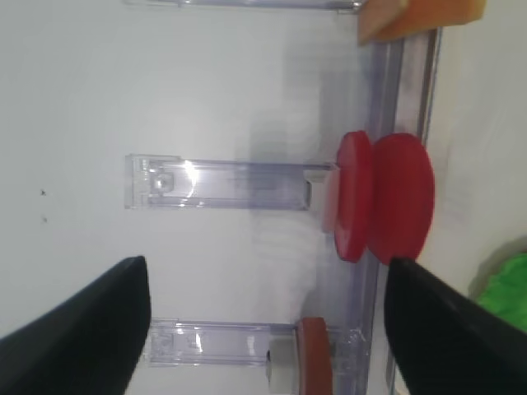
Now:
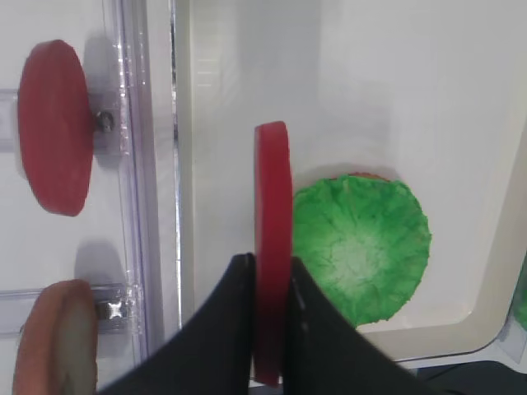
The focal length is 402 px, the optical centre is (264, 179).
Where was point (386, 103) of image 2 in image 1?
out of view
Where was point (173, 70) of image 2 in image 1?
hidden
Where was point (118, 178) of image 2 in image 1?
hidden
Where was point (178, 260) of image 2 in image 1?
hidden
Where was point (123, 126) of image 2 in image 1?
hidden
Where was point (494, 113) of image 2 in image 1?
out of view
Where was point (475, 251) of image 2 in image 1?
out of view
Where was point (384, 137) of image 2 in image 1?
out of view
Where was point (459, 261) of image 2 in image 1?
out of view
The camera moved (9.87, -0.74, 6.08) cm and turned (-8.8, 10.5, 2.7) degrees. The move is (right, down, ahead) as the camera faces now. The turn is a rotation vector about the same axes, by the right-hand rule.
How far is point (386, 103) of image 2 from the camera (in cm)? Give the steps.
In image 1: out of view, so can't triangulate
Depth ≈ 26.2 cm
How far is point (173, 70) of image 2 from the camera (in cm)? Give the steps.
In image 1: hidden, so can't triangulate
Depth ≈ 23.3 cm
